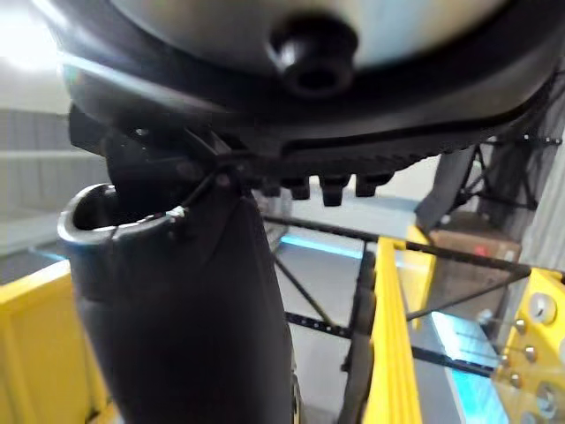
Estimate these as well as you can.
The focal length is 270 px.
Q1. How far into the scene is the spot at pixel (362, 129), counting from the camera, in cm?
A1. 6.1

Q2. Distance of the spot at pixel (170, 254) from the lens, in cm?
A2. 6.1

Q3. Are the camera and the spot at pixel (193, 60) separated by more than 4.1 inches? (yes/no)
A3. No.

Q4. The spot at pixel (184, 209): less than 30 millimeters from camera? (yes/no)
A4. No.

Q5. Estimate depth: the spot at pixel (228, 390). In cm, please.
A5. 7.9

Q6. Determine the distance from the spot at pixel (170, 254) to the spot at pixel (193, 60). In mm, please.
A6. 43

